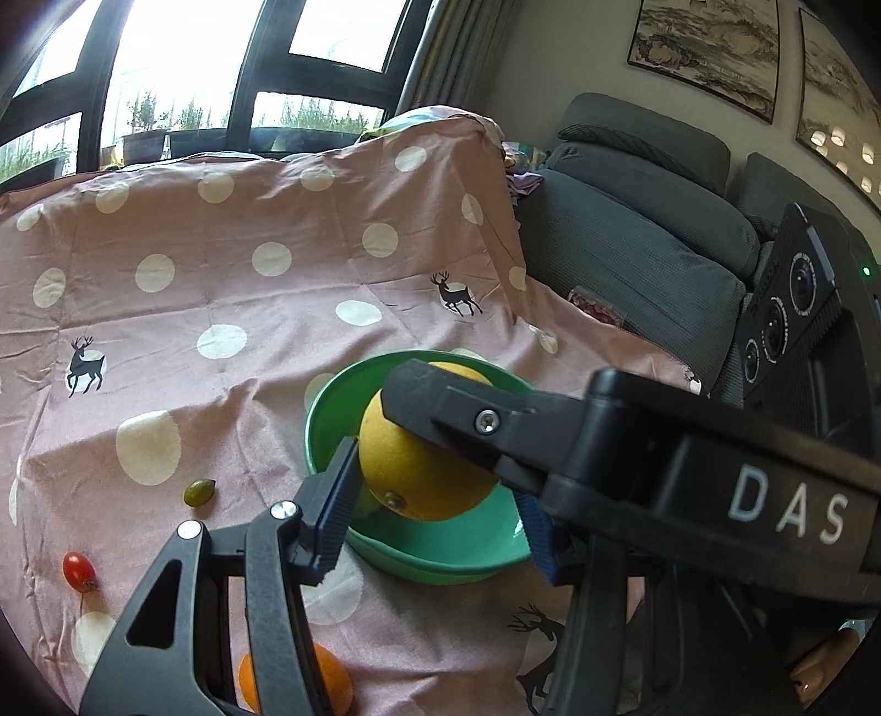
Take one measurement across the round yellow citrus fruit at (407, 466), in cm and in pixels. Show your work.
Physical span ≈ 4.0 cm
Edge pixels: (359, 431), (466, 510)
Apparent span = √((466 − 359)² + (510 − 431)²) = 133 px
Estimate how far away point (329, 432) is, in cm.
24.1
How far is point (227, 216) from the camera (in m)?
0.442
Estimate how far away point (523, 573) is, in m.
0.219
